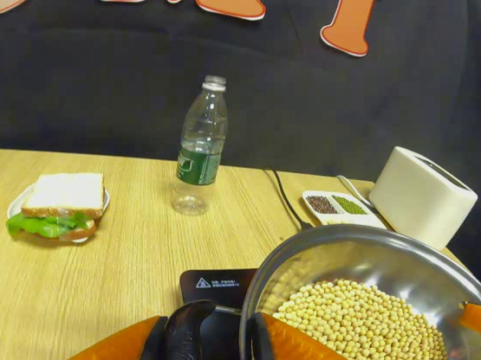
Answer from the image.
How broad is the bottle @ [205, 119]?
Just about 5.7 centimeters.
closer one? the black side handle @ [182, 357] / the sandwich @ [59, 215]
The black side handle is the nearer one.
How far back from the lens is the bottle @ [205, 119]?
Roughly 35.4 centimeters.
